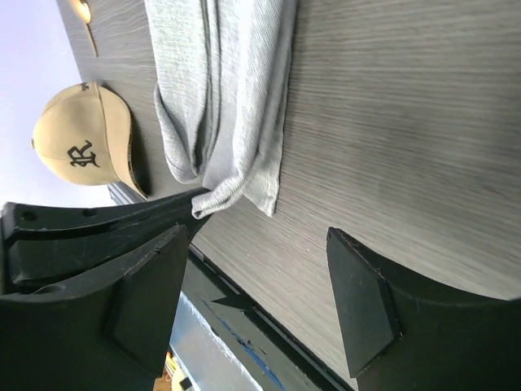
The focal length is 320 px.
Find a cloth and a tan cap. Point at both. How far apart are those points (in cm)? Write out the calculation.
Cloth: at (223, 50), depth ≈ 21.6 cm
Tan cap: at (82, 138), depth ≈ 48.2 cm
Gap in the image plane ≈ 24.7 cm
Depth gap = 48.2 - 21.6 = 26.6 cm
Straight-line distance = √(gap in the image plane² + depth gap²) = √(24.7² + 26.6²) = 36.3 cm
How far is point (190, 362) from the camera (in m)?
0.748
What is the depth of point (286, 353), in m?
0.317
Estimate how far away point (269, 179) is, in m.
0.232
